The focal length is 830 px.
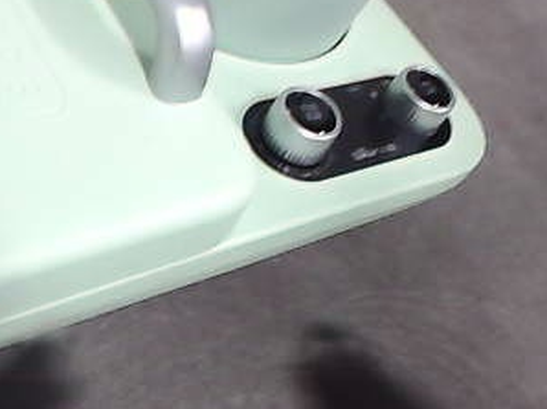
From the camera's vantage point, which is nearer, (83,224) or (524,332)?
(83,224)

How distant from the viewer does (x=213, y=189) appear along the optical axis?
315 millimetres

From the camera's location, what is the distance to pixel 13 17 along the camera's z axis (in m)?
0.321

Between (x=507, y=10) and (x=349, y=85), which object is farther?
(x=507, y=10)

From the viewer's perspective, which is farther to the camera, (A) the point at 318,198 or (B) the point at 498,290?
(B) the point at 498,290

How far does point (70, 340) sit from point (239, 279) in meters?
0.093

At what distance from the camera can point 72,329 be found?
13.94 inches

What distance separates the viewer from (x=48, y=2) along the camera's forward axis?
0.334 metres

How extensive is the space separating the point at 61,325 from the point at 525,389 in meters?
0.250

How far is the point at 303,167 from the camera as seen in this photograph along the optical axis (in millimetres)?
376

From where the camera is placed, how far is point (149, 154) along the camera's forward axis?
0.310m

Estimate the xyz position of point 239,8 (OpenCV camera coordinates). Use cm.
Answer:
(-1.6, -9.4, 39.3)

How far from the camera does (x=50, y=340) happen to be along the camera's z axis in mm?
348

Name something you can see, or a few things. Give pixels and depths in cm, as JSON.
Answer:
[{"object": "table", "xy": [542, 318], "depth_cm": 48.5}]

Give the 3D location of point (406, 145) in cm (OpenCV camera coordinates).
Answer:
(6.7, -3.0, 42.8)

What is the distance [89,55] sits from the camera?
325 millimetres

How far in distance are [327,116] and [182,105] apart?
0.081 m

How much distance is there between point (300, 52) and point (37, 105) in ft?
0.555
